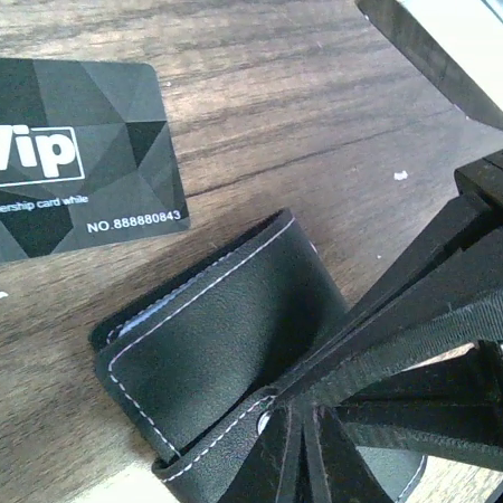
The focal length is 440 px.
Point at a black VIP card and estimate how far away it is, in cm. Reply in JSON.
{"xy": [45, 168], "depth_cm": 11.8}
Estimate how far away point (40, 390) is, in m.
0.115
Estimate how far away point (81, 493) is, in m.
0.118
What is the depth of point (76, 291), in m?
0.121
